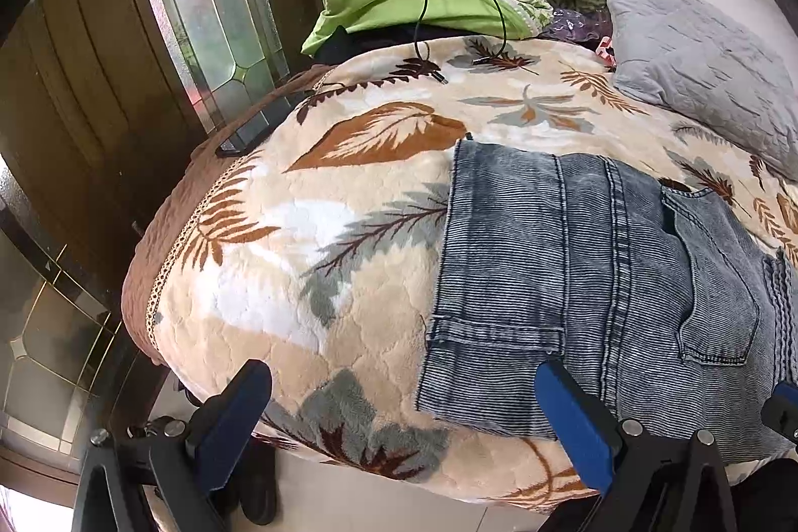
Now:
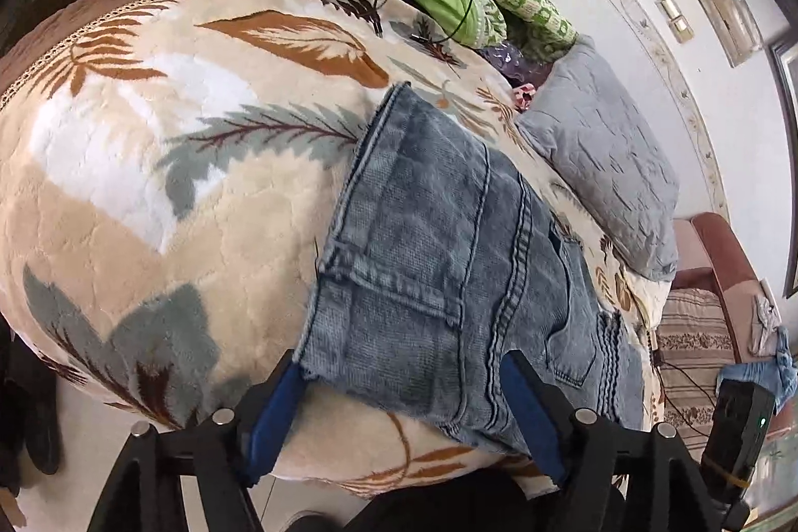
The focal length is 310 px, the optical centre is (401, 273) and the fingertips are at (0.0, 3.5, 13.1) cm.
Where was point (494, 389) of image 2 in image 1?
[607, 402]
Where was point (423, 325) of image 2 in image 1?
[523, 360]
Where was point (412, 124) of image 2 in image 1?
[478, 179]
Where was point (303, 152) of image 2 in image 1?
[406, 242]
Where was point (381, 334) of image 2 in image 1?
[483, 377]
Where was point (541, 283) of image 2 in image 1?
[651, 276]
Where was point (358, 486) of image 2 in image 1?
[521, 503]
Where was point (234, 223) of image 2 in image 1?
[366, 318]
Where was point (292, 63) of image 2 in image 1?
[373, 165]
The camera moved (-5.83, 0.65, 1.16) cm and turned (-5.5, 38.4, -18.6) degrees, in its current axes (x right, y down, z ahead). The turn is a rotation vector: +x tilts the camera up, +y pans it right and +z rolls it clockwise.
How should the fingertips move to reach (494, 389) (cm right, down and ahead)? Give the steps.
Same point in image 1: (607, 402)
Lens distortion: too large to triangulate
Depth: about 13.5 cm
Right of the camera: about 4.4 cm
Down from the camera: about 5.5 cm
From the fingertips = (right, down, depth) - fingertips = (4.4, 5.5, 13.5) - (0.0, 3.5, 13.1) = (4.4, 2.0, 0.4) cm
Between the fingers? no
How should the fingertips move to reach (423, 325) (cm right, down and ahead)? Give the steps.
Same point in image 1: (523, 360)
Lens distortion: small
Without the rotation = (523, 360) rotated by (5.5, -38.4, 18.6) degrees = (281, 327)
Parallax in x = 281 - 423 = -142 px
Pixels from centre = 281 - 401 = -120 px
Depth = (focal length * move right - pixels from centre * move ahead) / parallax = (310 * (-5.83) - (-120) * 1.16) / (-142) = (-1807.3 - (-139.2)) / (-142) = -1668.1 / (-142) = 11.7 cm
Right of the camera = (x - centre x) * depth / focal length = (423 - 401) * 11.7 / 310 = 0.8 cm
Down from the camera = (y - centre y) * depth / focal length = (325 - 273) * 11.7 / 310 = 2.0 cm
From the fingertips = (right, down, depth) - fingertips = (0.8, 2.0, 11.7) - (0.0, 3.5, 13.1) = (0.8, -1.5, -1.4) cm
Between the fingers? maybe
